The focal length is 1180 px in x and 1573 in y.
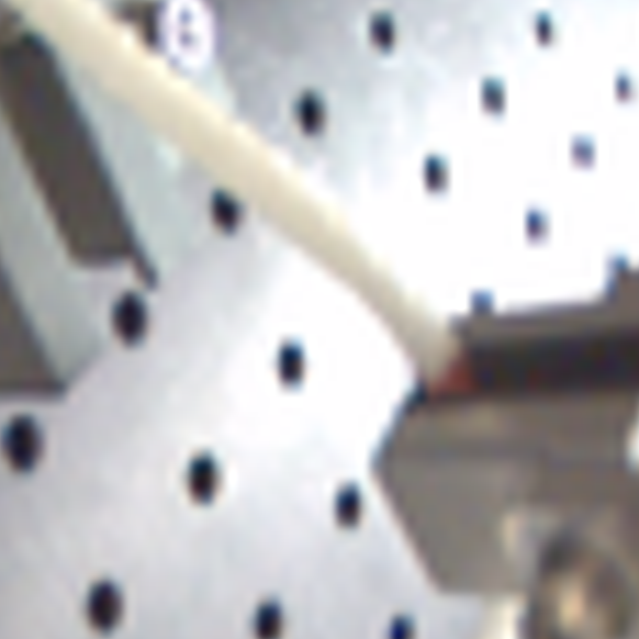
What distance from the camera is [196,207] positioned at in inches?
7.89

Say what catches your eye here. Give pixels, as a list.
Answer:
- cable (72, 28)

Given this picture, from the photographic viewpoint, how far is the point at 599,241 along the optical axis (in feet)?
0.945

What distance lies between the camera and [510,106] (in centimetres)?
26.3

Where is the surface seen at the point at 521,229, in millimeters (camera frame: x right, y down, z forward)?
(46, -15, 265)

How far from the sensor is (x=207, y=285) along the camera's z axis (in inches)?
7.93

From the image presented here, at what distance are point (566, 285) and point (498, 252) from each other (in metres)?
0.027

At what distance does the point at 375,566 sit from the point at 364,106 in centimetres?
6.7

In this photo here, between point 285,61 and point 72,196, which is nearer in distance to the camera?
point 72,196

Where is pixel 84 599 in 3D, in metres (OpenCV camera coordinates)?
(-0.037, 0.033, 0.182)

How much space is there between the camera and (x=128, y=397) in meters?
0.189

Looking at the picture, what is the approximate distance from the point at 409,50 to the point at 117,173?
0.101 metres

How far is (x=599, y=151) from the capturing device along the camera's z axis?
289 mm

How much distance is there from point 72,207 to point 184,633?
62 mm

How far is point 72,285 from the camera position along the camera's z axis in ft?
0.484

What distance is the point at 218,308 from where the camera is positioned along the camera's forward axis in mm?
203
